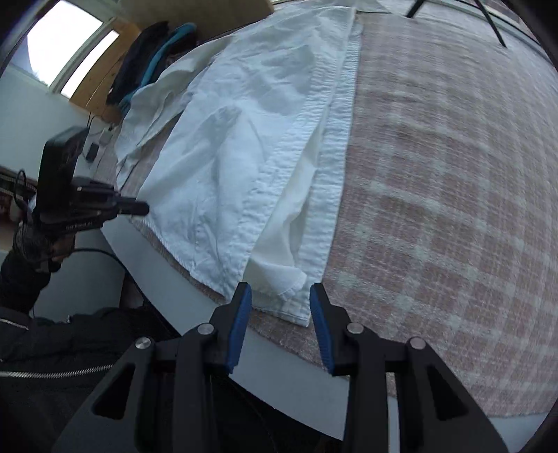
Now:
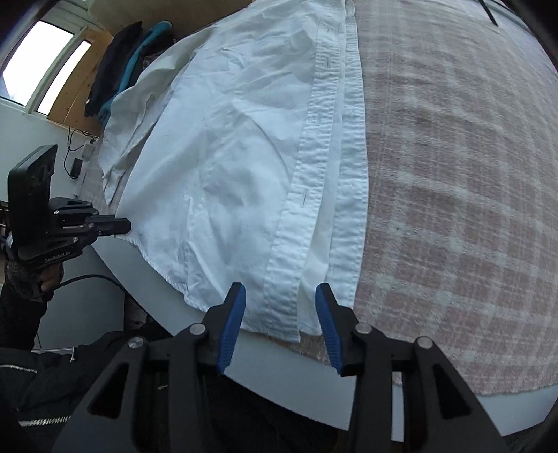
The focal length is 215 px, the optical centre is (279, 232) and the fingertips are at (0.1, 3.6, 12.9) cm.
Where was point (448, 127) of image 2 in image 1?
[429, 143]
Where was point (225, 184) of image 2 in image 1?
[227, 180]
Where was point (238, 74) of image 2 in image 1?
[246, 81]
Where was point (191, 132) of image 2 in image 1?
[201, 132]
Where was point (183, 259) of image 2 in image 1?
[194, 238]
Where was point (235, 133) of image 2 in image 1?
[236, 136]
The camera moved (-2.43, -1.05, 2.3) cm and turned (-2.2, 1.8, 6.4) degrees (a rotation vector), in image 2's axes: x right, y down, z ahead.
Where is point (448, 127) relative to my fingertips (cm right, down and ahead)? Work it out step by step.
Match in image 1: (429, 143)
Lens distortion: too large to triangulate
Depth ≈ 12.3 cm
Right of the camera ≈ 14.3 cm
Down from the camera ≈ -8.9 cm
From the fingertips = (right, down, depth) − fingertips = (14.3, -8.9, 12.3) − (0.1, 3.6, 12.9) = (14.2, -12.5, -0.6) cm
Between the fingers? no
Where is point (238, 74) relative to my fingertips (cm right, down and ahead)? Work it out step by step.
Match in image 1: (246, 81)
Lens distortion: too large to triangulate
Depth ≈ 20.5 cm
Right of the camera ≈ -5.0 cm
Down from the camera ≈ -19.2 cm
From the fingertips = (right, down, depth) − fingertips = (-5.0, -19.2, 20.5) − (0.1, 3.6, 12.9) = (-5.1, -22.8, 7.6) cm
Between the fingers? no
